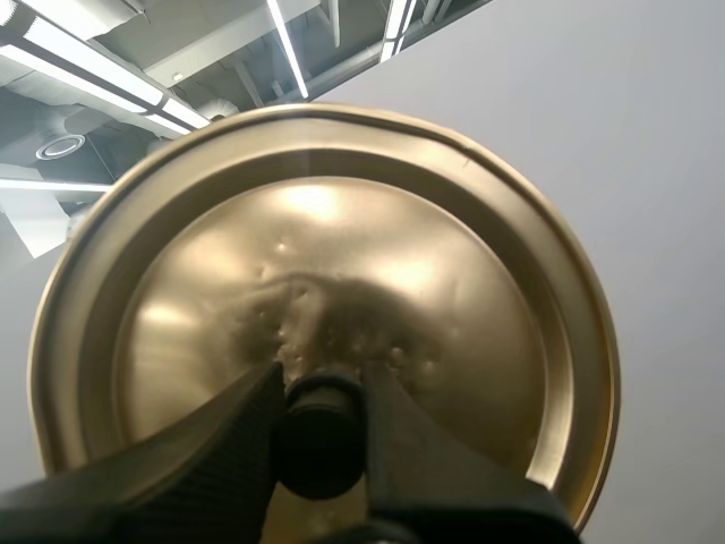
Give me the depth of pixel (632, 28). 35 centimetres.
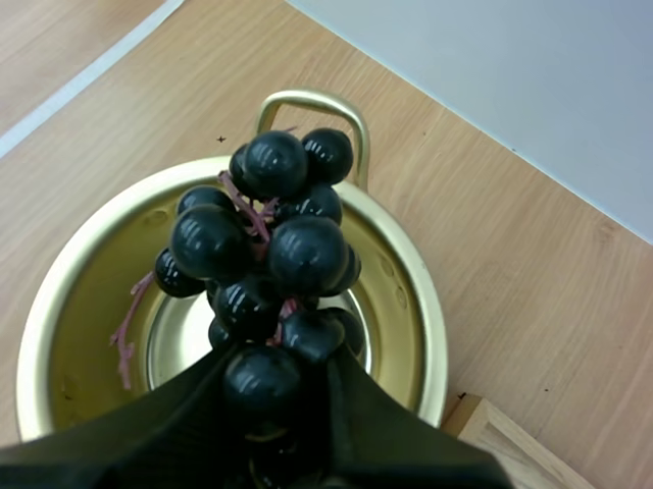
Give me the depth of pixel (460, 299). 23 centimetres.
